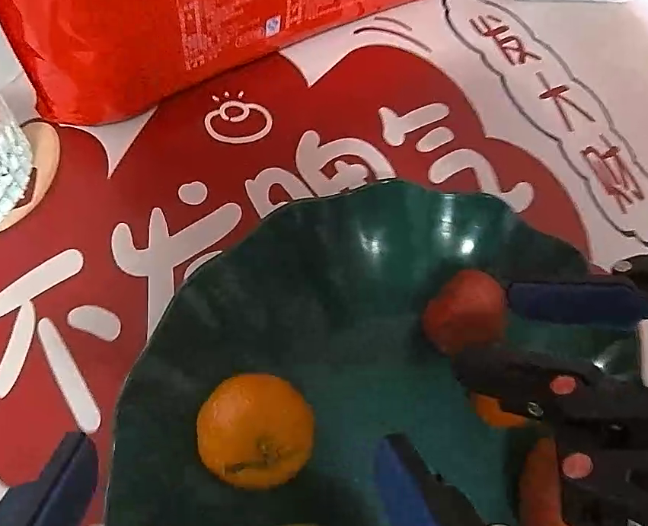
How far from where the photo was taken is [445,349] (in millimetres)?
183

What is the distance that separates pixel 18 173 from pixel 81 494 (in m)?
0.175

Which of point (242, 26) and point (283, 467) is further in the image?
point (242, 26)

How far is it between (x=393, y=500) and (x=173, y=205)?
0.161 meters

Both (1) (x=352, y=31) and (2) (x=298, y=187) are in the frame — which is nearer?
(2) (x=298, y=187)

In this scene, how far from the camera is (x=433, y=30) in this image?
0.928 ft

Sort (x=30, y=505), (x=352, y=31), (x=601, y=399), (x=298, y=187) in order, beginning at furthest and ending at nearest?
(x=352, y=31) > (x=298, y=187) > (x=601, y=399) > (x=30, y=505)

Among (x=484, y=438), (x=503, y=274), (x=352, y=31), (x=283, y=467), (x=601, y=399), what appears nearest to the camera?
(x=601, y=399)

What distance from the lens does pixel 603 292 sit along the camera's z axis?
0.463ft

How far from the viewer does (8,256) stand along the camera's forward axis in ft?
0.612

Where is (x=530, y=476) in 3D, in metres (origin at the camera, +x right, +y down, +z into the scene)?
(0.084, 0.078, 0.155)

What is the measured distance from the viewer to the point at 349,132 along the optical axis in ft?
0.778

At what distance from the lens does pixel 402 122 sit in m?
0.245

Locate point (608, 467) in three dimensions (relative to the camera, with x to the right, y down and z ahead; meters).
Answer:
(0.064, 0.040, 0.081)

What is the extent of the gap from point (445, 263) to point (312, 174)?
0.248 feet

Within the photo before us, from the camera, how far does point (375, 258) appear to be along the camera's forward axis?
0.191 meters

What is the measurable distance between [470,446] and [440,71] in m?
0.211

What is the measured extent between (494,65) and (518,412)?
0.239 metres

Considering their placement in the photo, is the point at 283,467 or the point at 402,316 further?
the point at 402,316

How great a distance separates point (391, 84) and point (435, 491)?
0.737 feet

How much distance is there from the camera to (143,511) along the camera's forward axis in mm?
137

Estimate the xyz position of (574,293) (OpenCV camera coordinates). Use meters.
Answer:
(0.091, 0.008, 0.151)

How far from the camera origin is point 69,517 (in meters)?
0.078
